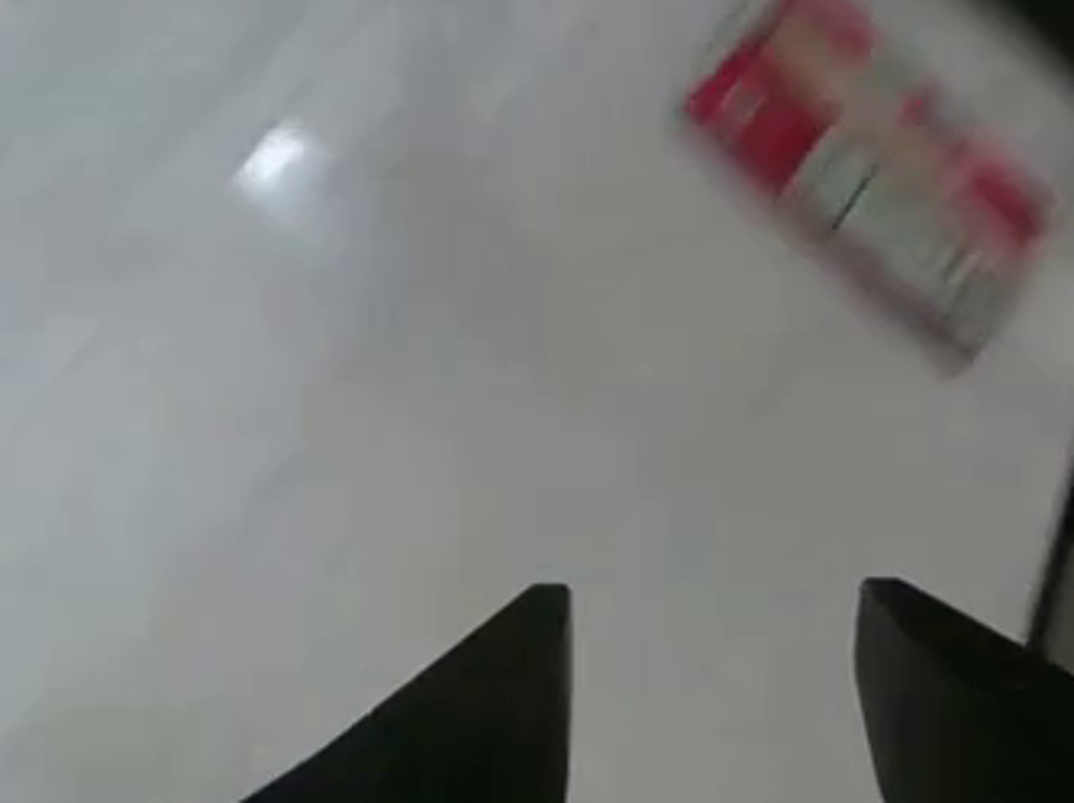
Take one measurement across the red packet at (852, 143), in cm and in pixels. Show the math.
True span ≈ 17.3 cm
Opposite edges: (736, 27), (1010, 301)
Apparent span = √((1010 - 736)² + (301 - 27)²) = 387 px
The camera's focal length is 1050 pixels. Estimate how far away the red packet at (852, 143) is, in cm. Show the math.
Depth = focal length × true span / apparent span = 1050 × 17.3 / 387 = 46.9 cm
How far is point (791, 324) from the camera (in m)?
0.423
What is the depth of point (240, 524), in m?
0.303
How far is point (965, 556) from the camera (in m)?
0.435
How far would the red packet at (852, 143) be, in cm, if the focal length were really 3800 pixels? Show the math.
Depth = focal length × true span / apparent span = 3800 × 17.3 / 387 = 169.9 cm
